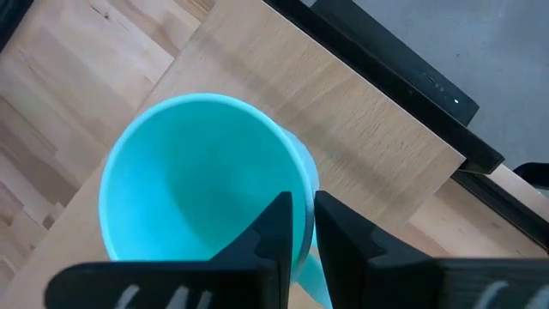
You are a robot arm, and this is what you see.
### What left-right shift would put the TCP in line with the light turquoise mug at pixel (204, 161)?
0.050 metres left

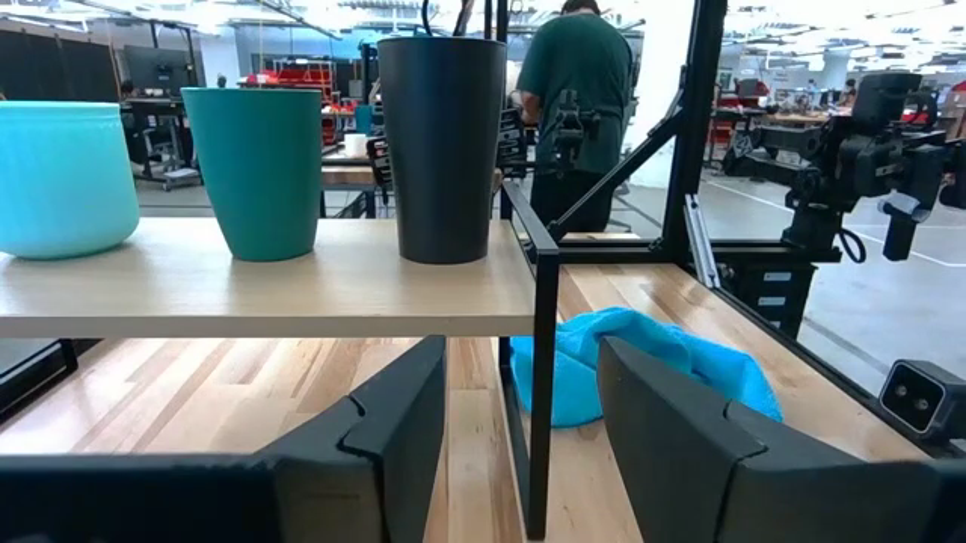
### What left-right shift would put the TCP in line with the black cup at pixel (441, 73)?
0.034 metres left

